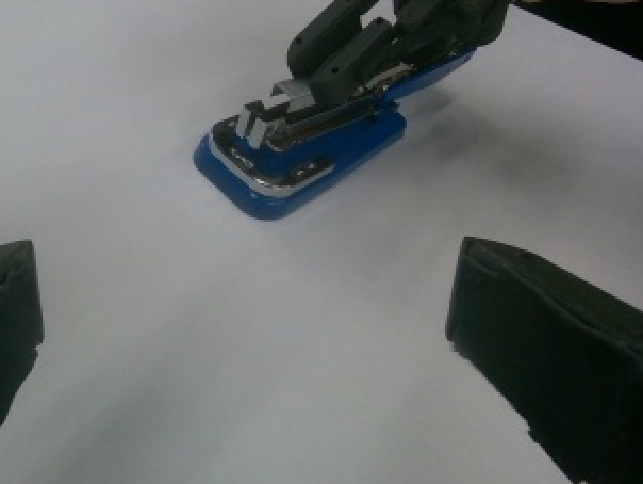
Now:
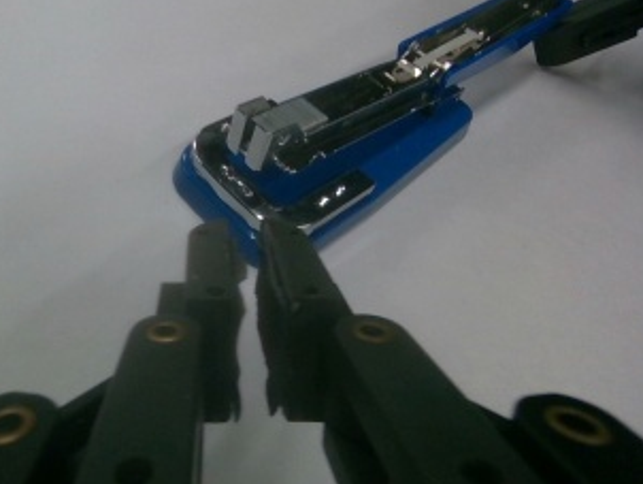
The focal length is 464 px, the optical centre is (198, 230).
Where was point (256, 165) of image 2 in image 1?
[256, 145]
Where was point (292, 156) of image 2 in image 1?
[279, 141]
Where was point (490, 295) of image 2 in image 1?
[415, 241]
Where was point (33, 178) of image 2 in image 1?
[94, 155]
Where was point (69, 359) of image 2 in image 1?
[133, 267]
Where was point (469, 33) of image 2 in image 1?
[402, 65]
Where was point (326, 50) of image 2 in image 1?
hidden
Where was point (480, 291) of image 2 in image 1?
[408, 238]
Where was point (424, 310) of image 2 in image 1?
[369, 248]
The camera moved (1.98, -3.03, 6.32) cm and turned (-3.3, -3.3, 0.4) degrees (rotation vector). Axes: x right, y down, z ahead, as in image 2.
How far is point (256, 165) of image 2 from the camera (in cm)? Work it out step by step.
Match in image 1: (256, 145)
Lens distortion: small
With the camera's turn undone = (256, 145) rotated by (3.3, 3.3, -0.4) degrees = (284, 116)
Parallax in y = 116 - 165 = -49 px
Pixels from centre = 116 - 230 = -114 px
Depth = (focal length × move down - pixels from centre × move ahead) / parallax = (464 × (-3.03) - (-114) × 6.32) / (-49) = (-1405.92 - (-720.48)) / (-49) = -685.44 / (-49) = 14.0 cm
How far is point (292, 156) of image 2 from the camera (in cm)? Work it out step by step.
Match in image 1: (279, 141)
Lens distortion: small
With the camera's turn undone = (279, 141) rotated by (3.3, 3.3, -0.4) degrees = (307, 111)
Parallax in y = 111 - 156 = -45 px
Pixels from centre = 111 - 230 = -119 px
Depth = (focal length × move down - pixels from centre × move ahead) / parallax = (464 × (-3.03) - (-119) × 6.32) / (-45) = (-1405.92 - (-752.08)) / (-45) = -653.84 / (-45) = 14.5 cm
